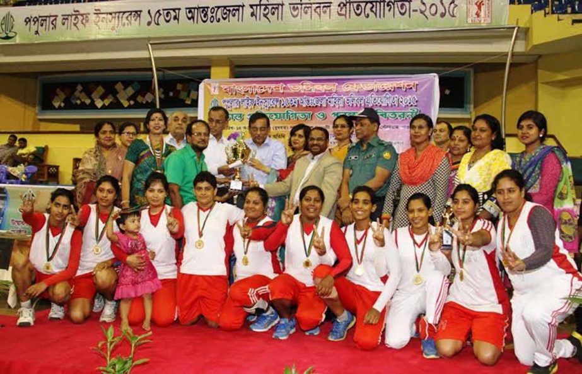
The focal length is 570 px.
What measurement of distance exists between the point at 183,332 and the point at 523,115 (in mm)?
2891

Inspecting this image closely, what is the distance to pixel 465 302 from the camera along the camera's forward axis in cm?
368

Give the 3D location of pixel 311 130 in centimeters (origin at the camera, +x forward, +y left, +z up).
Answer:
(490, -17, 49)

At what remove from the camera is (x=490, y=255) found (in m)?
3.65

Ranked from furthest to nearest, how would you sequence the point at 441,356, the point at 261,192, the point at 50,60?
1. the point at 50,60
2. the point at 261,192
3. the point at 441,356

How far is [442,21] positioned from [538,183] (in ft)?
12.3

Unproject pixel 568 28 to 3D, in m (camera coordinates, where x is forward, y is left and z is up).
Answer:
(8.03, -3.94, 2.25)

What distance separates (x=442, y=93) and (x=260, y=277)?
7.50 m

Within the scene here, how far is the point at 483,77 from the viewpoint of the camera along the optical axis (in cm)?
1077

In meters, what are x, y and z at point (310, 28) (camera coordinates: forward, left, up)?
(7.63, -0.26, 2.13)

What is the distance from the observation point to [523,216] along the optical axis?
340 cm

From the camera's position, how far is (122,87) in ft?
39.4

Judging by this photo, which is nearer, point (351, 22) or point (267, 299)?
point (267, 299)

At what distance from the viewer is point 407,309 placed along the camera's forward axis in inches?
152

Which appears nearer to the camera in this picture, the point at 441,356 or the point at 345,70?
the point at 441,356

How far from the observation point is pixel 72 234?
436 centimetres

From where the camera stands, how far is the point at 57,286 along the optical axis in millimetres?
4246

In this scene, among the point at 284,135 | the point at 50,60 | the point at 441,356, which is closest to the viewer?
the point at 441,356

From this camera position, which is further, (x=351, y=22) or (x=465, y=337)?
(x=351, y=22)

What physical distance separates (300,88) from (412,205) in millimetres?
3178

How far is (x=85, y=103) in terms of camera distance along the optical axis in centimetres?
1228

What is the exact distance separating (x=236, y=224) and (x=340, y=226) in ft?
3.48

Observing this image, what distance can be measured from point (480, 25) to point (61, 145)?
7.64 m
